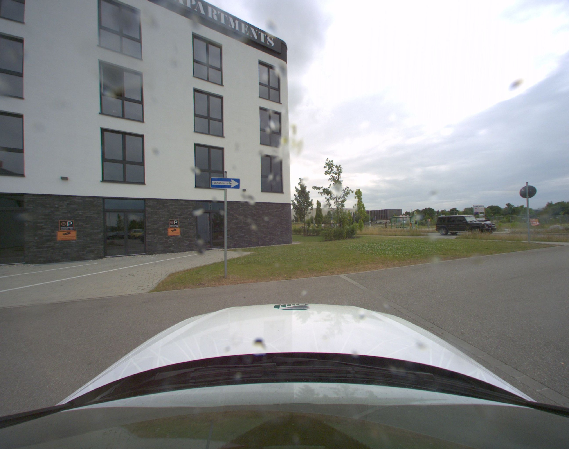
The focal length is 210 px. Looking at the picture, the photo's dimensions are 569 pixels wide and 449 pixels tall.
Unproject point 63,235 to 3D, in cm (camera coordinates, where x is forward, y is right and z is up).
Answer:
(934, -989, -54)

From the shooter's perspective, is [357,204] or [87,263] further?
[357,204]

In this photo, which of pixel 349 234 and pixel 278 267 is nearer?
pixel 278 267

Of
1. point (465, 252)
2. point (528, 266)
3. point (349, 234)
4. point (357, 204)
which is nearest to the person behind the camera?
point (528, 266)

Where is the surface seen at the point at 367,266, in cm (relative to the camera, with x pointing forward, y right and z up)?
(692, 258, -140)

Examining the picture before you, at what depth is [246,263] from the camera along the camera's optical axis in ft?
27.1

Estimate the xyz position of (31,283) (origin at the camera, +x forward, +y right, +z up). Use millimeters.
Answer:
(5785, -6986, -1610)

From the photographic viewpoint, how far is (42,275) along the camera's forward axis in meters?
6.82

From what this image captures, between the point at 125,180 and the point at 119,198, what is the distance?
100 cm

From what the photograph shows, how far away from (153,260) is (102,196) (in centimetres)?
422

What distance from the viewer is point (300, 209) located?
2507cm

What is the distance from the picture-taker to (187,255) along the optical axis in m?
10.6

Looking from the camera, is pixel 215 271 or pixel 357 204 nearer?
pixel 215 271

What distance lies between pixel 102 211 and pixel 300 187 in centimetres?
1824

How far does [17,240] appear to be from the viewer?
29.3ft

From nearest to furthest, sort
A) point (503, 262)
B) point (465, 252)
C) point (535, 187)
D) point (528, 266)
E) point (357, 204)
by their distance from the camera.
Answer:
1. point (528, 266)
2. point (503, 262)
3. point (465, 252)
4. point (535, 187)
5. point (357, 204)

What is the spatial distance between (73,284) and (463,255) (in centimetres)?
1250

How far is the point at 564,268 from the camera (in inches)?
221

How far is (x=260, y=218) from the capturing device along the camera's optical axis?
14.2 m

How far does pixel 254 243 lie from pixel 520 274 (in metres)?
11.8

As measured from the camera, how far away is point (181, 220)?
11.7m

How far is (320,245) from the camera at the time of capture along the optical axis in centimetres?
1282

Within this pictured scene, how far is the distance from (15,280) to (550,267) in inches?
590
